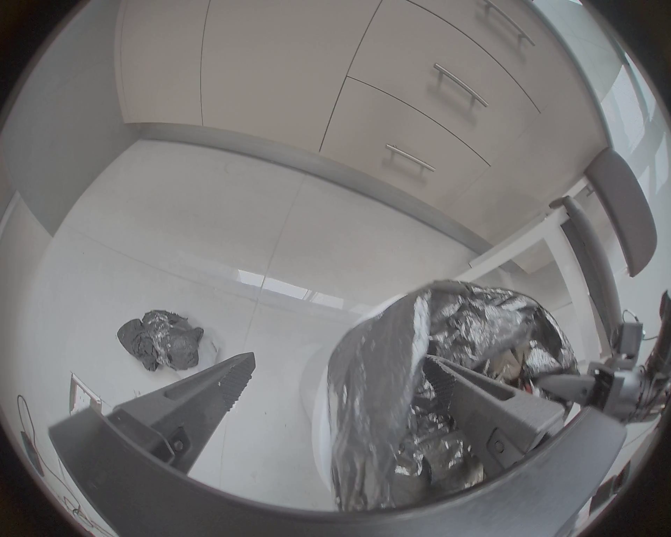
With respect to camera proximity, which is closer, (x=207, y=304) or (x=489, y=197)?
(x=207, y=304)

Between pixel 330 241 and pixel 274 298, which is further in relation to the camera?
pixel 330 241

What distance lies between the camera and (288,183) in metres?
0.521

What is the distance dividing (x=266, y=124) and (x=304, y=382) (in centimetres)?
62.0

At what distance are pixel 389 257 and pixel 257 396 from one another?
1.567 feet

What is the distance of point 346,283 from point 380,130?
395 millimetres

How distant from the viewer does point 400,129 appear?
36.6 cm

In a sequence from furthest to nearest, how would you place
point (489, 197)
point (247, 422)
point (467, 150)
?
point (489, 197)
point (467, 150)
point (247, 422)

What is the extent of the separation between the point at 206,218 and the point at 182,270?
145 mm

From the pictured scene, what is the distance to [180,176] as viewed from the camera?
1.318ft

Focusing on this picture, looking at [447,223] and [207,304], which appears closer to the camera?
[207,304]

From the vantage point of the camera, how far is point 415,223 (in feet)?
2.152

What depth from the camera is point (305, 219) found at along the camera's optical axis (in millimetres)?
481

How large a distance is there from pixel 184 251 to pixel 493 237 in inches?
40.66

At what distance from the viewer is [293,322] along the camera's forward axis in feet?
1.163

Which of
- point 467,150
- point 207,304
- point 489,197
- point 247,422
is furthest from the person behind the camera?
point 489,197

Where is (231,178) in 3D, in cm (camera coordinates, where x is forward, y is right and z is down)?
(45.9, -31.1, -27.1)

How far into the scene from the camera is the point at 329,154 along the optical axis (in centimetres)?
45.3

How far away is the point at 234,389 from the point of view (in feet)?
0.230

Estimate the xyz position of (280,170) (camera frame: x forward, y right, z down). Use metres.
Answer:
(0.537, -0.183, -0.325)

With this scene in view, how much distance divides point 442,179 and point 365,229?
0.284 metres

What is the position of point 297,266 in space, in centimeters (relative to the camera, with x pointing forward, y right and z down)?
(41.2, -8.9, -0.4)

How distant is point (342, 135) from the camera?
15.89 inches
